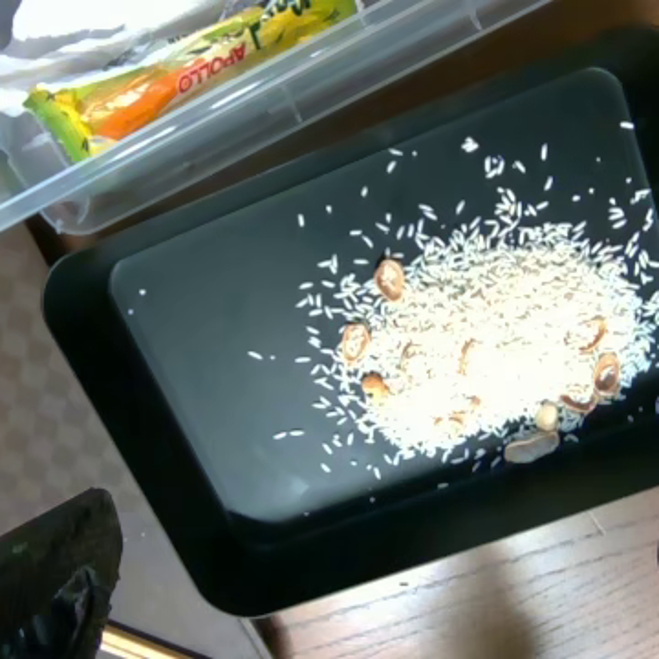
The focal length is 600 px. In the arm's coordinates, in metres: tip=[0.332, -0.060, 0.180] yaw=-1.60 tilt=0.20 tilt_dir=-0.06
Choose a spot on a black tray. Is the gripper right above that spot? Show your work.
Black tray: at (165, 301)
Spot straight below the gripper: (382, 309)
Gap right in the picture ~ -0.102 m
Gap up in the picture ~ 0.004 m
Picture right, in the arm's axes = (cos(yaw), sin(yaw)) = (cos(-1.60), sin(-1.60)) = (-0.029, -1.000)
Picture up, in the arm's axes = (-sin(yaw), cos(yaw)) = (1.000, -0.029)
Move = gap right * picture right + gap up * picture up = -0.102 * (-0.029, -1.000) + 0.004 * (1.000, -0.029) = (0.007, 0.102) m
New position = tip + move = (0.332, -0.060) + (0.007, 0.102) = (0.339, 0.042) m
Length of the move = sqrt(0.007**2 + 0.102**2) = 0.102 m
Lined up (within 0.02 m)? 0.102 >= 0.02, so no
